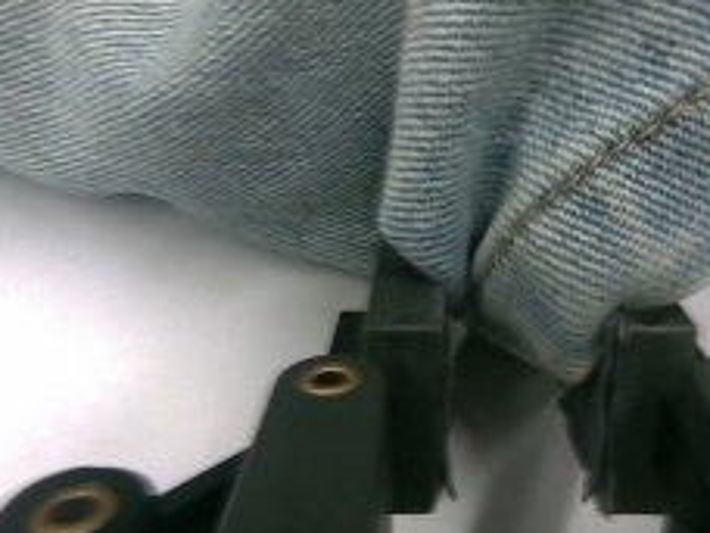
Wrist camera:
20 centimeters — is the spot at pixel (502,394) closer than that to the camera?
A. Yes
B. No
A. Yes
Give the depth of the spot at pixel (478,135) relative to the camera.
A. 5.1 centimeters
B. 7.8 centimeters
B. 7.8 centimeters
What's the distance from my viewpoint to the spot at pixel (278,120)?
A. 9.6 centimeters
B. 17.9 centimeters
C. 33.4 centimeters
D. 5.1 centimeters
A. 9.6 centimeters
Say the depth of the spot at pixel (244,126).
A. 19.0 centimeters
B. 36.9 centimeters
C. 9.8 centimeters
C. 9.8 centimeters
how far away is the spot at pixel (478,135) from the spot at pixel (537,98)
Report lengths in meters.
0.008 meters
